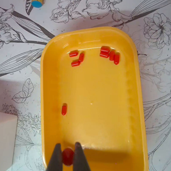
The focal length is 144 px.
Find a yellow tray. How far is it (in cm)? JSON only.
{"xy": [98, 88], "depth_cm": 29.3}
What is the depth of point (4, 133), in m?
0.298
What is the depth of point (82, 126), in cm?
29.6
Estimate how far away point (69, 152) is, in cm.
9.5
